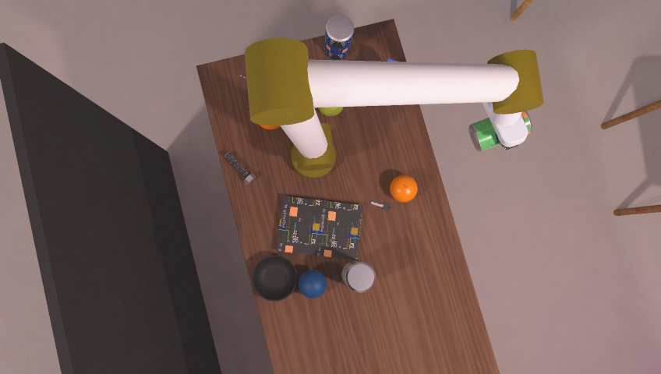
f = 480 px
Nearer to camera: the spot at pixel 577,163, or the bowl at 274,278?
the bowl at 274,278
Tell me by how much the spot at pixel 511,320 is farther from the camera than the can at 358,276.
932 mm
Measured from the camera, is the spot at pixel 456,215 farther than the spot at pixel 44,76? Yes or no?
yes
